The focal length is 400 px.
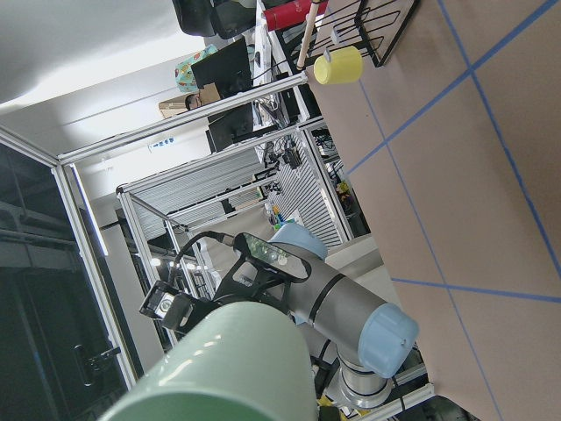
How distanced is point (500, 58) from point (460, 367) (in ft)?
2.419

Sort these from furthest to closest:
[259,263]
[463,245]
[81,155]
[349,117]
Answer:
[81,155], [349,117], [463,245], [259,263]

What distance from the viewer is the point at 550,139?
0.511 metres

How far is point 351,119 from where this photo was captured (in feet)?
3.427

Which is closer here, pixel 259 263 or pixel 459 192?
pixel 259 263

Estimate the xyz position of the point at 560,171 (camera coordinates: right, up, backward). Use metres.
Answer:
(0.357, 0.048, -0.515)

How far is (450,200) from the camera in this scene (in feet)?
2.503

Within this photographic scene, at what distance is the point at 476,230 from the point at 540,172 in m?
0.201

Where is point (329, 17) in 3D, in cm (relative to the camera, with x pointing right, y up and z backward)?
(11.3, 44.8, -94.7)

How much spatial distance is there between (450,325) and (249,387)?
95.5 cm

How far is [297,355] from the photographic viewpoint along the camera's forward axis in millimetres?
142

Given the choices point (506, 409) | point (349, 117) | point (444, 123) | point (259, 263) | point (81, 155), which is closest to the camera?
point (259, 263)

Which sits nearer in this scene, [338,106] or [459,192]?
[459,192]

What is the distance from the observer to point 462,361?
0.951 meters

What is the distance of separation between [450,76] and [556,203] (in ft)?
0.817

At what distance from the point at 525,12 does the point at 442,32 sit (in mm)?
153

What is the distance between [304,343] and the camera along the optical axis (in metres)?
0.160

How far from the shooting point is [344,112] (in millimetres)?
1070

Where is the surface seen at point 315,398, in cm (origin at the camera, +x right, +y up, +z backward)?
(1.2, -6.5, -13.8)

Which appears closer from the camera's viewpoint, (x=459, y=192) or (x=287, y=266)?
(x=287, y=266)

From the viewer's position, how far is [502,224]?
0.653m

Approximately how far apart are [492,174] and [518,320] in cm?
27.2

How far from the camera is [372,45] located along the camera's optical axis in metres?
0.816
